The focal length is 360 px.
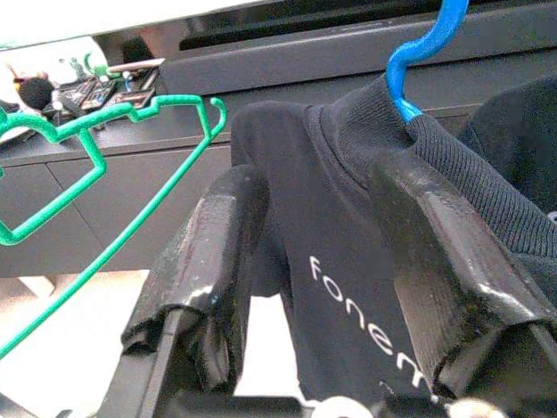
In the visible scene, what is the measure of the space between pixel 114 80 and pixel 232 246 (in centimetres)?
96.2

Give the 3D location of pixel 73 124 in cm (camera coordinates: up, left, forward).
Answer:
(5.0, 12.2, 21.1)

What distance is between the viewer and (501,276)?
58 mm

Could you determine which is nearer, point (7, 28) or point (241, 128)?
point (241, 128)

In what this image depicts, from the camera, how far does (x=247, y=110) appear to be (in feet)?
0.69

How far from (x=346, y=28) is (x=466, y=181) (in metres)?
0.69

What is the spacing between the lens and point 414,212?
72mm

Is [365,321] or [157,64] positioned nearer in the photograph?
[365,321]

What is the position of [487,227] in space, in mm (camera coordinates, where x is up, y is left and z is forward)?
(-3, -38, 64)

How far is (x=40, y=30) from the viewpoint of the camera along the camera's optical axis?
915 millimetres

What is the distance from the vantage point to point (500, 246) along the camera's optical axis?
61 millimetres

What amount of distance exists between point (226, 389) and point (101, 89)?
952 millimetres

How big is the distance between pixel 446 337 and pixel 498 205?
0.170 feet

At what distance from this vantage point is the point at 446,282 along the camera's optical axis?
2.44 inches

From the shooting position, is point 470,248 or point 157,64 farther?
point 157,64

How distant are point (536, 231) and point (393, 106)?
6.1 cm

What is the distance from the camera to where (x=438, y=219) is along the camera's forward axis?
6.5cm

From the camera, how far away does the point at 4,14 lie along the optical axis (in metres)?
0.90

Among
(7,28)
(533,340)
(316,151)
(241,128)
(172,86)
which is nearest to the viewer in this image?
(533,340)

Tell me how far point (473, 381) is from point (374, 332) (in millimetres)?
204

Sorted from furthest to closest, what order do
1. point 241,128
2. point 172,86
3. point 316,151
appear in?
point 172,86 > point 241,128 > point 316,151

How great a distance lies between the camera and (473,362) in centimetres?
6.1

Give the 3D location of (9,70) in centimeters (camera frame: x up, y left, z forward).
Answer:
(37.8, 73.6, 96.9)
